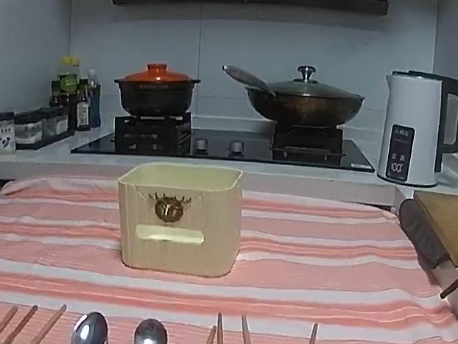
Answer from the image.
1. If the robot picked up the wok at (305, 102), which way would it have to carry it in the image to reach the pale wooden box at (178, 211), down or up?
down
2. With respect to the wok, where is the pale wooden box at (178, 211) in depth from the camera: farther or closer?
closer
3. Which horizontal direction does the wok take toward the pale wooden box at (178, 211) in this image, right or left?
left
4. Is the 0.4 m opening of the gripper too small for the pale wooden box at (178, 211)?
Nope
